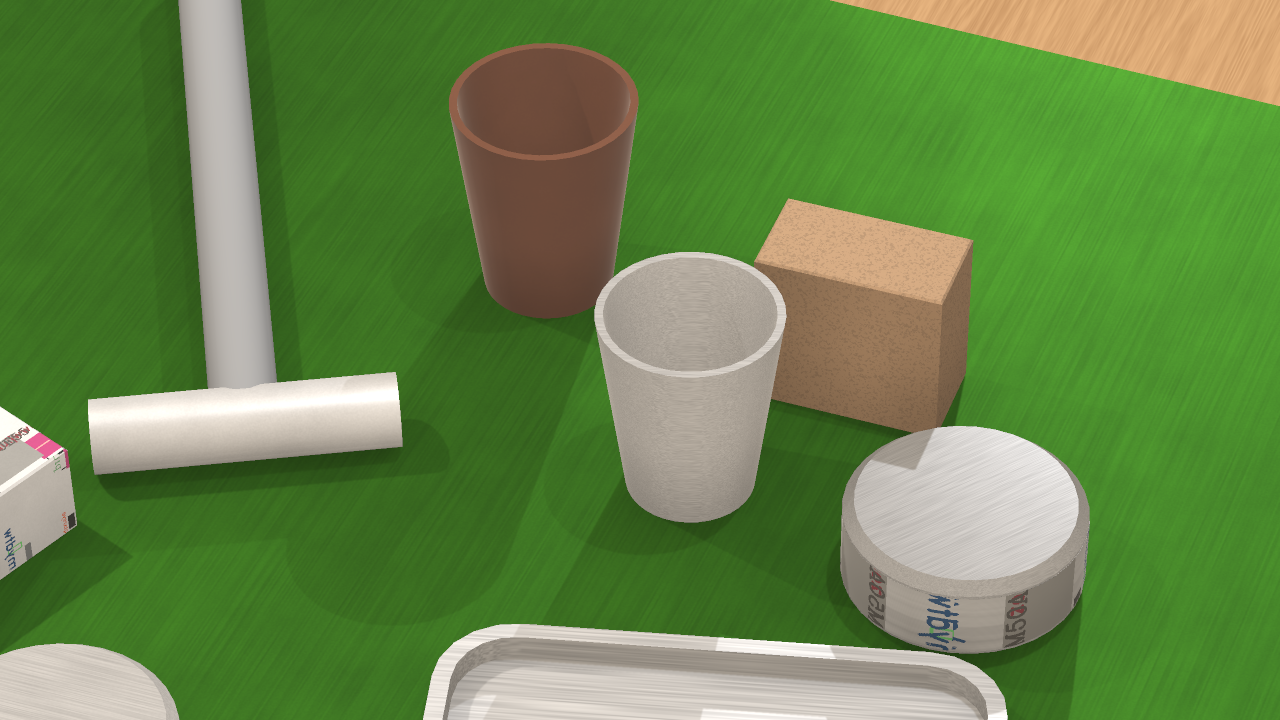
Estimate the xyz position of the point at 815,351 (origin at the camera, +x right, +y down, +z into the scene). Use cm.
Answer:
(6.3, -0.3, 153.8)

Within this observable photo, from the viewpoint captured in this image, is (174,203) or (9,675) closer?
(9,675)

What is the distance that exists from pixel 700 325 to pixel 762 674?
5.38 inches

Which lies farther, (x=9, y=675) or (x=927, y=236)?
(x=927, y=236)

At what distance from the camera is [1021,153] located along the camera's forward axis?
166.7cm

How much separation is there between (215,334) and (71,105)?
0.591 feet

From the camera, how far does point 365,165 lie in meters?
1.665

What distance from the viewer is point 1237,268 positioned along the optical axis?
63.56 inches

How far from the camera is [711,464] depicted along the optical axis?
149.1 centimetres

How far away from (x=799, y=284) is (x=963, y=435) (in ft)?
0.267

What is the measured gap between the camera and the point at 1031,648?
4.807 feet

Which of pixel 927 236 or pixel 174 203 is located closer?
pixel 927 236

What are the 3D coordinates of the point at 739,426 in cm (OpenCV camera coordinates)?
(3.4, 2.3, 148.2)

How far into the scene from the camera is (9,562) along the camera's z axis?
149.3 centimetres

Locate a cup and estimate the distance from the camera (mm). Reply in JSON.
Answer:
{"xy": [545, 171], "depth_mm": 1537}

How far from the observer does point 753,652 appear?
144.7 centimetres

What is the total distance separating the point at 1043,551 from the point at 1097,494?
0.257 feet

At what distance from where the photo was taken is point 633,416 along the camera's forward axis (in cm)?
148.1
